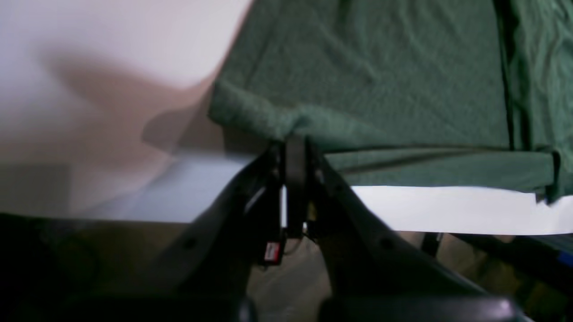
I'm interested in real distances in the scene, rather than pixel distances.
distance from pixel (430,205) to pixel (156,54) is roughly 25.4 cm
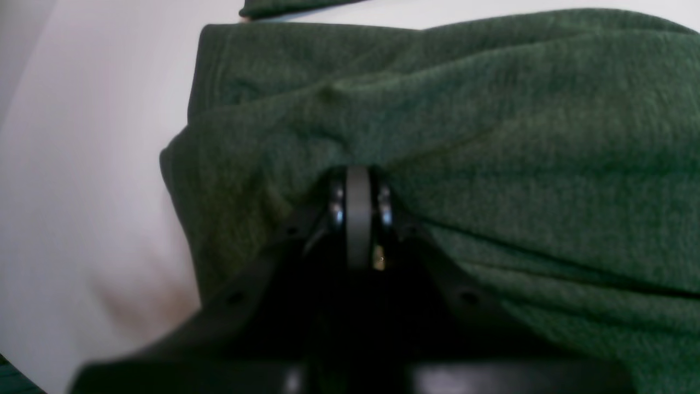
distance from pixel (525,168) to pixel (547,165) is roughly 0.8 cm
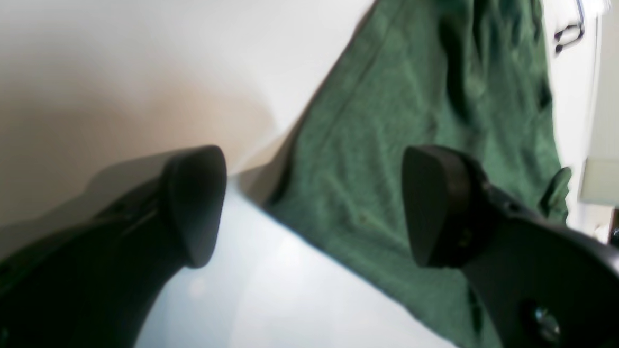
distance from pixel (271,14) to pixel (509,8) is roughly 27.3 cm
